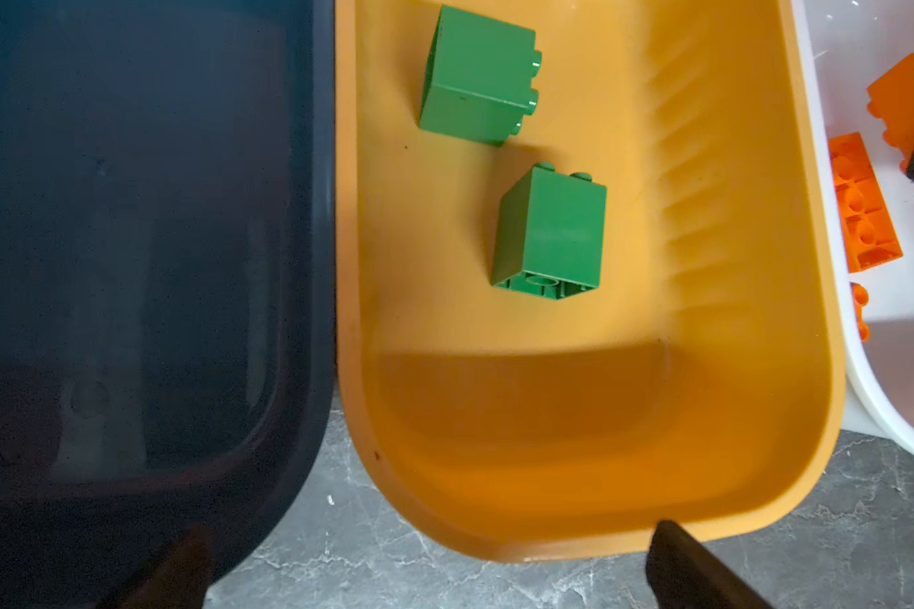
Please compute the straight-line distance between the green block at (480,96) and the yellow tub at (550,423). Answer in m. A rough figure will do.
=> 0.13 m.
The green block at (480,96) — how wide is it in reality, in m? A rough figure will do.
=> 0.04 m.
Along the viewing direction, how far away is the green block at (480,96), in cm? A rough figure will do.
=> 17 cm.
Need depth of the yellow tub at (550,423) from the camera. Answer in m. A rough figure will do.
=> 0.19 m.
